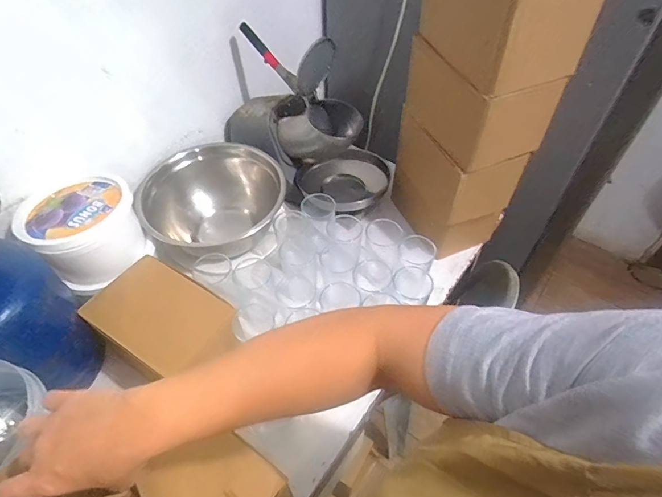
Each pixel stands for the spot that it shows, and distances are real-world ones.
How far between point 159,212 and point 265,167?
228 mm

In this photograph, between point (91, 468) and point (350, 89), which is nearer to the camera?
point (91, 468)

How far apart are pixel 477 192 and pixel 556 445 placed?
24.01 inches

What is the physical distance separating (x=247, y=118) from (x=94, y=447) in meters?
0.736

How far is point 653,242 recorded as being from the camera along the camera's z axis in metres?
1.897

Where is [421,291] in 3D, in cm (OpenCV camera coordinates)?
(15.8, 7.5, 71.1)

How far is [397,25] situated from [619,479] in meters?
0.959

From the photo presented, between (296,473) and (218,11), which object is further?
(218,11)

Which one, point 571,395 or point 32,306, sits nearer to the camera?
point 571,395

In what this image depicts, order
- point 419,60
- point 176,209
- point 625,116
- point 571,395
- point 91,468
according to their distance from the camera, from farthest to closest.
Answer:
1. point 625,116
2. point 176,209
3. point 419,60
4. point 91,468
5. point 571,395

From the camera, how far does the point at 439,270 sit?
2.727 ft

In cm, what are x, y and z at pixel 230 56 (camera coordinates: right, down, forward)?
(-22.5, -43.0, 92.5)

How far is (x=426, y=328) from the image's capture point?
312 mm

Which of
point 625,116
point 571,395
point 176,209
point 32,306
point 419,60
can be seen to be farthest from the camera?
point 625,116

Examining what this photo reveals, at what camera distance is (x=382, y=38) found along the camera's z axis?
3.237 feet

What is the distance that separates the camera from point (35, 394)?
0.450 m

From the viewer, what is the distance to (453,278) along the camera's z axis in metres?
0.824

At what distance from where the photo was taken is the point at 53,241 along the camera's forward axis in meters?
0.610

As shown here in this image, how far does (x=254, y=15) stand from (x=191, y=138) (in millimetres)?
315

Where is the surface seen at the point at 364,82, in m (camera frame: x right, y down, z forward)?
(0.090, -0.448, 1.113)

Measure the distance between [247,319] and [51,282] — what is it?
30.7cm

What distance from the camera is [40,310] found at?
22.59 inches

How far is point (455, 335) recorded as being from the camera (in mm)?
288
